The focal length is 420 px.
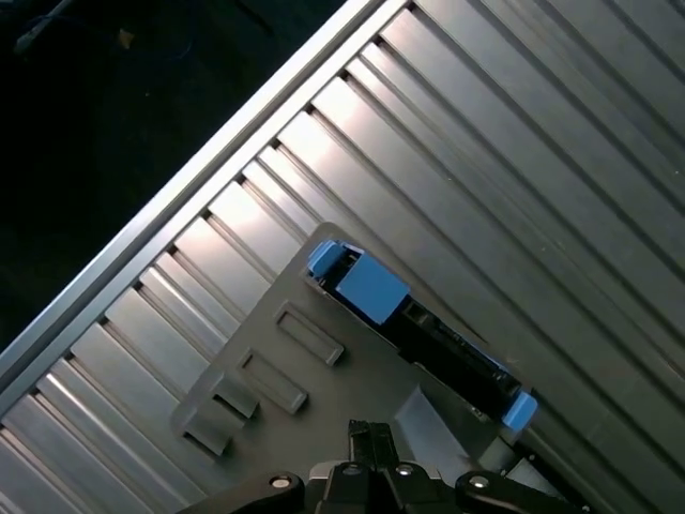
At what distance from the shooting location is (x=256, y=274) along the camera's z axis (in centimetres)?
34.0

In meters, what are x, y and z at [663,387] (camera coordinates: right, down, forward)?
(0.267, 0.104, 0.350)

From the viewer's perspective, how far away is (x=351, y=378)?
33.5 cm

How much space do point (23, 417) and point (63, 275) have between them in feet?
3.155

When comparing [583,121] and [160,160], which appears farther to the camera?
[160,160]

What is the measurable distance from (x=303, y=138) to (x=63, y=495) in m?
0.344

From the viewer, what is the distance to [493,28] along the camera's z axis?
0.345 m

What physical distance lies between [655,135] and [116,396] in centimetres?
49.1

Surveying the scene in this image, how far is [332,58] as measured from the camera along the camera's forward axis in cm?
34.2

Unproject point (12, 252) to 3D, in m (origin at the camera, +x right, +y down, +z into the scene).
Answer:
(-0.903, -0.027, 1.142)

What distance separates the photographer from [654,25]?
0.347m

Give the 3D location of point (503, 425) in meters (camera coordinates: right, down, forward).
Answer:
(0.071, 0.072, 0.186)

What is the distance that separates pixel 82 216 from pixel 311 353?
1080 mm

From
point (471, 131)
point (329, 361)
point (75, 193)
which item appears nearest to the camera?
point (329, 361)

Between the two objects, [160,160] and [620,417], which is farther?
[160,160]

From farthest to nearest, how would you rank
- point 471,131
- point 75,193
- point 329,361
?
point 75,193 > point 471,131 > point 329,361

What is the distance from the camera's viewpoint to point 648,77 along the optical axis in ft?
1.138

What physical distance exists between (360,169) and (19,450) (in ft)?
1.159

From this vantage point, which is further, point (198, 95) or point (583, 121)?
point (198, 95)

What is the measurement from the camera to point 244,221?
340 mm

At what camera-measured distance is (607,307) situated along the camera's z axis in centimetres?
34.8

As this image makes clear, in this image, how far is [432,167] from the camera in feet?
1.129

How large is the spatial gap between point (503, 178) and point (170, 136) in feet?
3.420
